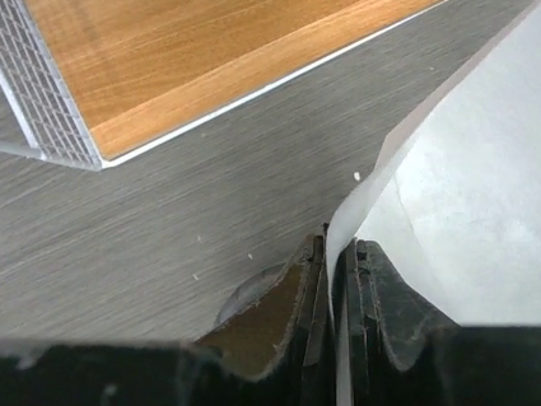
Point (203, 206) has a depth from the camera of 34.2 centimeters.
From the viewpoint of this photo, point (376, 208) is 15.2 centimeters away.
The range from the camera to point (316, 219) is 33.8 centimeters.
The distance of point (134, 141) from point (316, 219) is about 11.6 centimeters.
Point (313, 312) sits 10.3 centimeters from the camera.
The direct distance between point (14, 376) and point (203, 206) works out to 30.8 centimeters.
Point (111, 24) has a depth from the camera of 33.3 centimeters.
